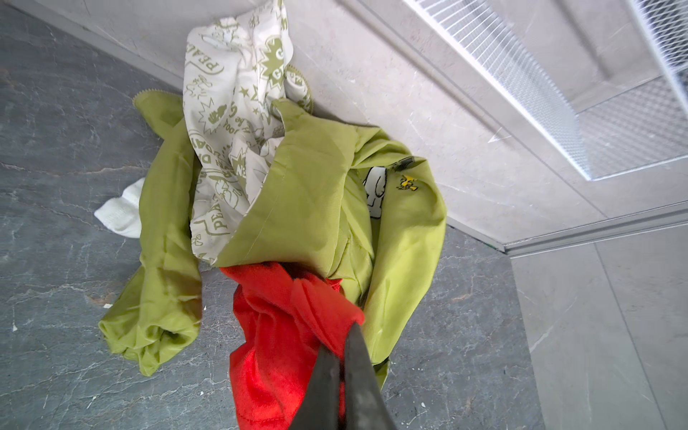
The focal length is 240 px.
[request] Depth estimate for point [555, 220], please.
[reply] About 61 centimetres from the camera.
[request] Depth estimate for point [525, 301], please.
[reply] About 69 centimetres from the camera.
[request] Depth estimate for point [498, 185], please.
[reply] About 52 centimetres from the camera.
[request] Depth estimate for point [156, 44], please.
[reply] About 34 centimetres from the camera.
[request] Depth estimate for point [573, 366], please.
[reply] About 58 centimetres from the camera.
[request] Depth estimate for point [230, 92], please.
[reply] About 26 centimetres from the camera.
